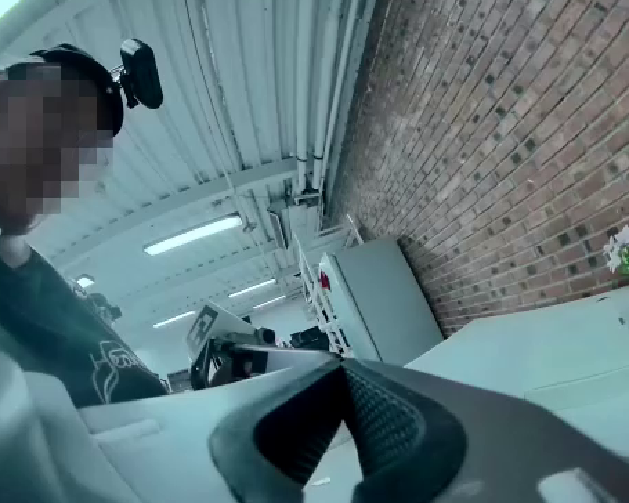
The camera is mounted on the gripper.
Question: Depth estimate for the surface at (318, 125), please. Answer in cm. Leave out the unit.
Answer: 158.2

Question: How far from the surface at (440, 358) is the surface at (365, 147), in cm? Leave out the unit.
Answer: 156.4

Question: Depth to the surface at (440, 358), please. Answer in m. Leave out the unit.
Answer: 0.761

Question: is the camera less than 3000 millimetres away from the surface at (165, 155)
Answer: Yes

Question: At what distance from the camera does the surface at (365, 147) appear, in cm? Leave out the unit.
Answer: 156.9

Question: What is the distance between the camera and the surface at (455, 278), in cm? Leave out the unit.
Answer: 108.9

